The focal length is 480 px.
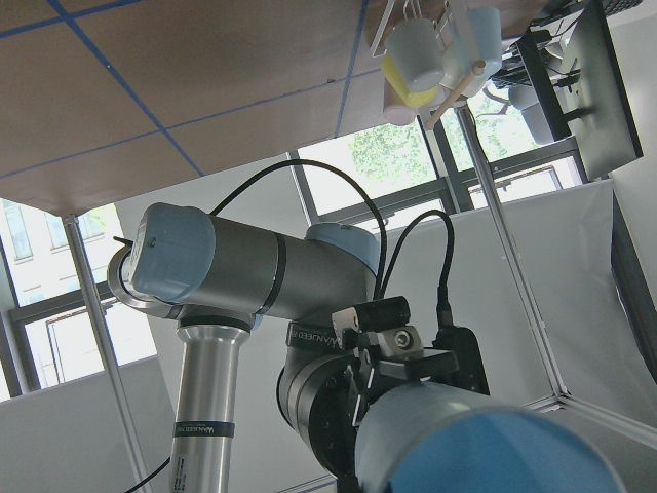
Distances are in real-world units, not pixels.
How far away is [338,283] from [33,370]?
2.85 m

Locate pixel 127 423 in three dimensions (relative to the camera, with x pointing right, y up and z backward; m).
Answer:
(-0.529, -0.458, -1.254)

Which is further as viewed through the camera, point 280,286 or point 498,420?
point 280,286

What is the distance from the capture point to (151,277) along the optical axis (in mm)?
367

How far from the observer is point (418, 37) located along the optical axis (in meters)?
0.68

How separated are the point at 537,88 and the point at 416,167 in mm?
1662

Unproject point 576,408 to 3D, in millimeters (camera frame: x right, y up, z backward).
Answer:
(662, -425, -1275)

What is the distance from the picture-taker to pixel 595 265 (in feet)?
9.12

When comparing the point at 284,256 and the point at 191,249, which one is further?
the point at 284,256

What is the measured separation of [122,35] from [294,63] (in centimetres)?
31.3

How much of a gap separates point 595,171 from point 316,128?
70.6 centimetres

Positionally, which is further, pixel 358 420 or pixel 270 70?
pixel 270 70

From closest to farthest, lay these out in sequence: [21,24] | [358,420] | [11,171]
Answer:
[358,420]
[21,24]
[11,171]

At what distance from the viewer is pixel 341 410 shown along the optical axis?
368mm

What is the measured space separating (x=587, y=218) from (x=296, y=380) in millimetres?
2822

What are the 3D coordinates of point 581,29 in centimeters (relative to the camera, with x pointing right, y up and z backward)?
(52.8, 46.0, -99.4)

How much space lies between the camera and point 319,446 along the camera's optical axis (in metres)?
0.36

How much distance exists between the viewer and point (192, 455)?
1.569ft

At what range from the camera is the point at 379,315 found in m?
0.30

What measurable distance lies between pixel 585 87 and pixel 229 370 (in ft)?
3.29

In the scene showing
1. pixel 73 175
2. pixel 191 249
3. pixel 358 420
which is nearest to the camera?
pixel 358 420

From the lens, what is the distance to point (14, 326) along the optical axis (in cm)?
267.0

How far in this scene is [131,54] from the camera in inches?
26.63
